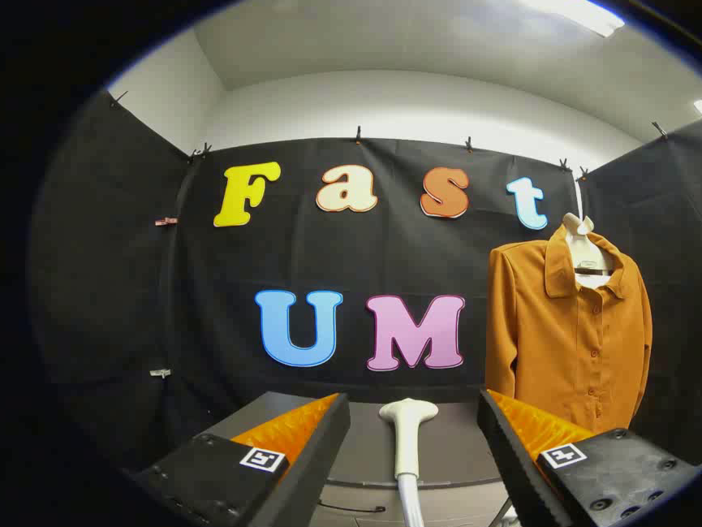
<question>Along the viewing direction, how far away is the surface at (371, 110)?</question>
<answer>117.6 centimetres.</answer>
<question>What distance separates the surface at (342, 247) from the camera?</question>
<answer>98.6 centimetres.</answer>
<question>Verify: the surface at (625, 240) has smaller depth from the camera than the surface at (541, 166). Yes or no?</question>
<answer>Yes.</answer>
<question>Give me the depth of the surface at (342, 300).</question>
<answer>95.2 centimetres.</answer>
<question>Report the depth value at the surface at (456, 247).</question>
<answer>96.8 centimetres.</answer>
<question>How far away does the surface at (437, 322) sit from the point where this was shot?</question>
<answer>91.6 centimetres.</answer>
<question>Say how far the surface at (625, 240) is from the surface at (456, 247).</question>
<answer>82.9 centimetres.</answer>
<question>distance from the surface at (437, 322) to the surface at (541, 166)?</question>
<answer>107.5 centimetres.</answer>
